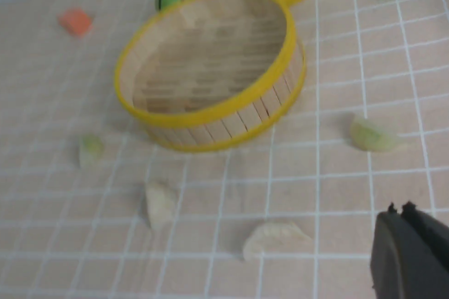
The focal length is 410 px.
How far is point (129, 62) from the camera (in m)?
0.533
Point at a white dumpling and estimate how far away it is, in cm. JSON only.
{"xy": [276, 239], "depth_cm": 37.8}
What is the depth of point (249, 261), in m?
0.384
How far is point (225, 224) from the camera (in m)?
0.415
